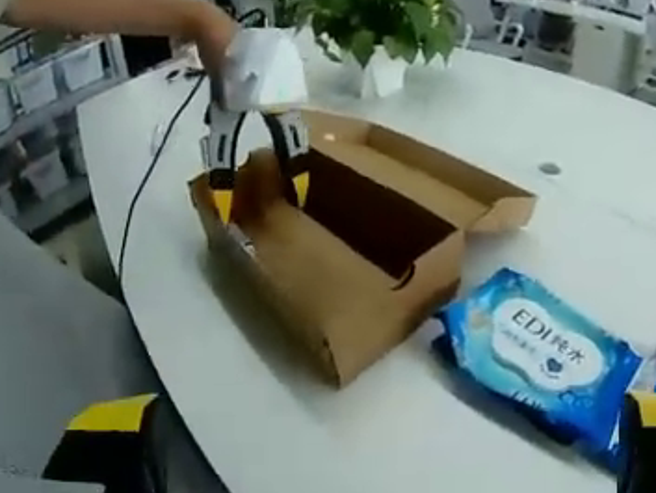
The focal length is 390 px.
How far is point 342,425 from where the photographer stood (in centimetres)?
29.9

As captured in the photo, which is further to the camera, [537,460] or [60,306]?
[60,306]

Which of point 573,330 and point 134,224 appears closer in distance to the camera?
point 573,330

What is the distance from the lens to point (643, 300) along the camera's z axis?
324 mm

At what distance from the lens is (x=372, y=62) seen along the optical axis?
77.6cm

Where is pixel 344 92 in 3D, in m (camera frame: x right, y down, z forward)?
(0.033, -0.369, 0.889)

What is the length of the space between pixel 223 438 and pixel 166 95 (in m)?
1.142

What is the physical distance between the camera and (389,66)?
2.619 ft

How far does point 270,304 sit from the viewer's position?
0.370 m

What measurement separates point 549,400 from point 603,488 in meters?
0.093

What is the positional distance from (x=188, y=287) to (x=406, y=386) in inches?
10.84

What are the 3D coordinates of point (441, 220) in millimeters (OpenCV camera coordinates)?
(102, -23, 342)

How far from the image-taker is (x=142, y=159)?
2.510 ft

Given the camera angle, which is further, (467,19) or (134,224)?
(467,19)

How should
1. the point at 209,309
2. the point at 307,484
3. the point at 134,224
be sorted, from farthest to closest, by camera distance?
1. the point at 134,224
2. the point at 209,309
3. the point at 307,484

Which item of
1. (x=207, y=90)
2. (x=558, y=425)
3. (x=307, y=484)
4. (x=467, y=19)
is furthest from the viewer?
(x=467, y=19)

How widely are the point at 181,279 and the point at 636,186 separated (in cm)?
68.1

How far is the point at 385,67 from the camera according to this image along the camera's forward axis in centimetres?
79.4

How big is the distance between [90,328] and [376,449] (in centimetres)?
29.4

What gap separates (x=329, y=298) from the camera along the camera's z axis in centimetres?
40.3

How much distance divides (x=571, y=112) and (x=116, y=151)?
3.473 ft

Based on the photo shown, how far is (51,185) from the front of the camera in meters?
2.134

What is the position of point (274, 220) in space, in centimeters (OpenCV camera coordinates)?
(-7.2, -3.4, 52.1)
